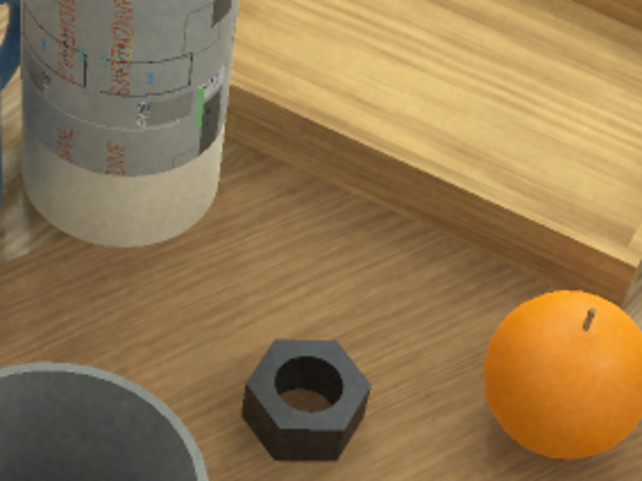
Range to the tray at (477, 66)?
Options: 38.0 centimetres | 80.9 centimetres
80.9 centimetres
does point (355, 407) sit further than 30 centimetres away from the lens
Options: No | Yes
Yes
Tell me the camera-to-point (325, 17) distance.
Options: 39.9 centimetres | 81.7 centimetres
81.7 centimetres
